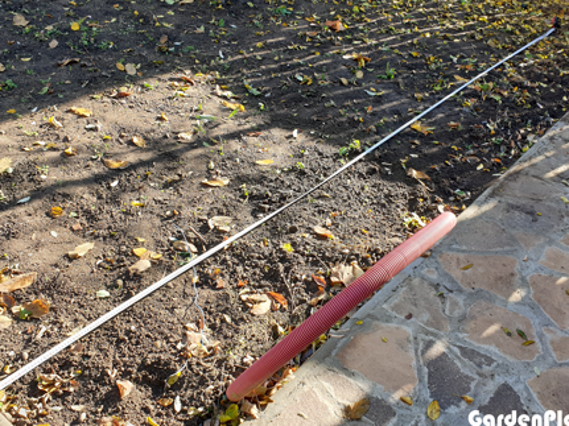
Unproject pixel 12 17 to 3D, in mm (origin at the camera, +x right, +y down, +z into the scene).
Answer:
(-2993, -2156, 5192)

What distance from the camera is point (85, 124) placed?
12.9 feet

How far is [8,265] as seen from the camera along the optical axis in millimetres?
2862

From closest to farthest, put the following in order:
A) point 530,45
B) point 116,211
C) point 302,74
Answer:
point 116,211 → point 302,74 → point 530,45

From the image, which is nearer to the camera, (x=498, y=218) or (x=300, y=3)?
(x=498, y=218)

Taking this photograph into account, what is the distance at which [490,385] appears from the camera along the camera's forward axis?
2.41 metres

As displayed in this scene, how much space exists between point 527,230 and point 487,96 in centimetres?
225

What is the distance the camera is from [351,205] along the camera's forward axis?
3.57 m

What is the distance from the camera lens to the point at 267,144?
4.05 m

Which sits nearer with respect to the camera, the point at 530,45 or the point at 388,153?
the point at 388,153

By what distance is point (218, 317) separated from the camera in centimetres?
274

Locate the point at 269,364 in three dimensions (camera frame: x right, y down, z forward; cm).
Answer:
(-7, 73, 223)

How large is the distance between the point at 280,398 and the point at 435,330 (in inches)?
39.3

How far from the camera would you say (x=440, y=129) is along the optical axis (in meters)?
4.51

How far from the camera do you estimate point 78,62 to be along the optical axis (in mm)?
4637

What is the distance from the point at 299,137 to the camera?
417 cm

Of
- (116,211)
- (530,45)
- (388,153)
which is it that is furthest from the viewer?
(530,45)

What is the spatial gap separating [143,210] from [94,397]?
1348 millimetres

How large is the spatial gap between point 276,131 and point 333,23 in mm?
2708

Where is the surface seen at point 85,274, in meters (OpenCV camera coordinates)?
(-1.22, 0.38, 2.87)

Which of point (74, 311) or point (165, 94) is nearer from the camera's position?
point (74, 311)

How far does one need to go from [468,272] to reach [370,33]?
166 inches

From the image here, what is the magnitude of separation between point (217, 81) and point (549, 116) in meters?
3.62
